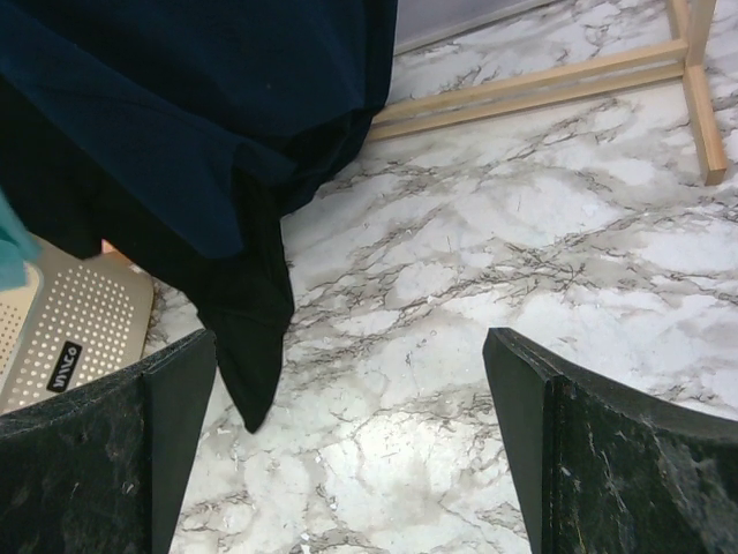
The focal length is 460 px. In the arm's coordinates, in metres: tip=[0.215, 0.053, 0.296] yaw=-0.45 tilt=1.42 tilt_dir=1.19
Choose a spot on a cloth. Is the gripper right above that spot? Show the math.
Cloth: at (178, 92)
Spot straight below the gripper: (506, 455)
Error right in the image ≈ -0.167 m
Error up in the image ≈ 0.247 m
Image right, in the arm's axes = (cos(yaw), sin(yaw)) = (cos(-0.45), sin(-0.45)) = (0.900, -0.435)
Image up, in the arm's axes = (-sin(yaw), cos(yaw)) = (0.435, 0.900)
Move = error right · image right + error up · image up = -0.167 · (0.900, -0.435) + 0.247 · (0.435, 0.900) = (-0.043, 0.295) m
New position = tip + move = (0.215, 0.053) + (-0.043, 0.295) = (0.172, 0.348) m
Length of the move = √((-0.043)² + 0.295²) = 0.298 m
Lined up (within 0.02 m)? 0.298 ≥ 0.02, so no
